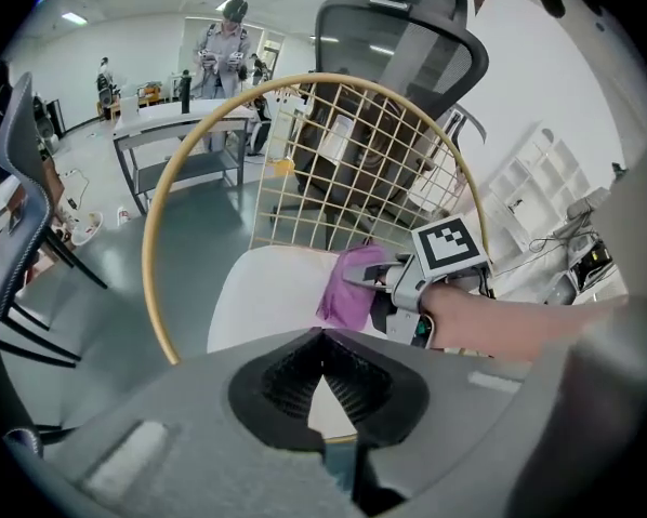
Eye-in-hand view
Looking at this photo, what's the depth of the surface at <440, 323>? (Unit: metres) about 0.150 m
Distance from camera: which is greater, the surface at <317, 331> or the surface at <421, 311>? the surface at <421, 311>
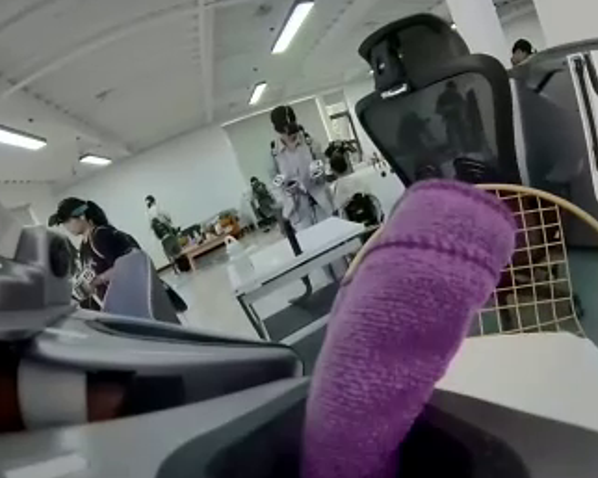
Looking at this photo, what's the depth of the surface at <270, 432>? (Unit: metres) about 0.069 m
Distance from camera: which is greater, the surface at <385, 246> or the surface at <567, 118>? the surface at <567, 118>
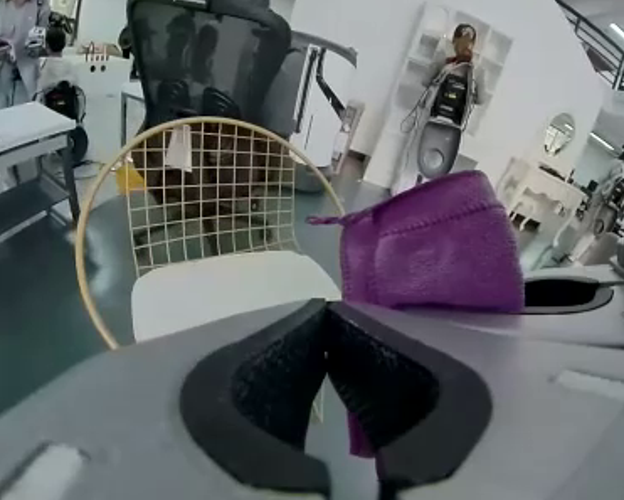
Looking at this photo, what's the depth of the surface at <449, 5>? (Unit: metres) about 1.476 m
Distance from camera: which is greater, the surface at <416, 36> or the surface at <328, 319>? the surface at <416, 36>
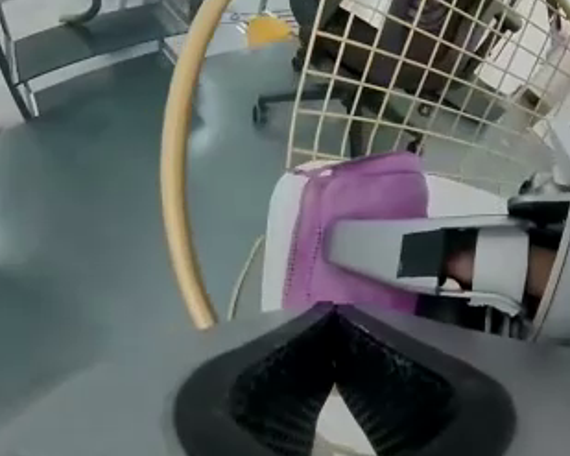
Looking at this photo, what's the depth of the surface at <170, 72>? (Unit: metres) about 0.924 m
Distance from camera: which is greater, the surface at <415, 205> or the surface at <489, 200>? the surface at <489, 200>
